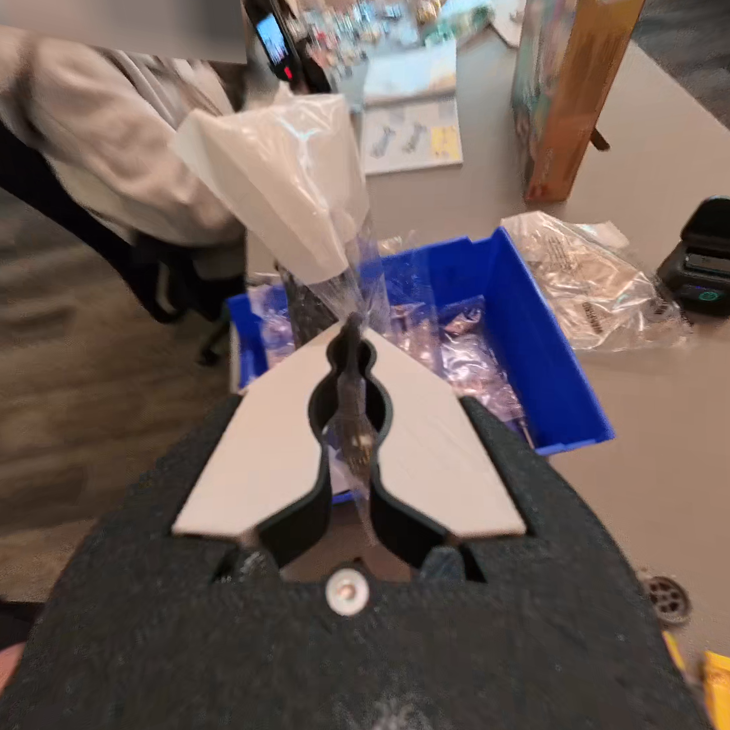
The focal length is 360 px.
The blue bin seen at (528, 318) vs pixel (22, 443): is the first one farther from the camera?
No
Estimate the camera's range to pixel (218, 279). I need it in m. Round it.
Depth: 0.86 m.
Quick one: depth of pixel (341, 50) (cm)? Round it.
The camera is 83 cm from pixel (341, 50).
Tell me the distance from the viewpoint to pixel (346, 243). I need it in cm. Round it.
Estimated at 12 cm.
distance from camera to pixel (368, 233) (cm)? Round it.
13 cm or so.
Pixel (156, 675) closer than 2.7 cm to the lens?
No
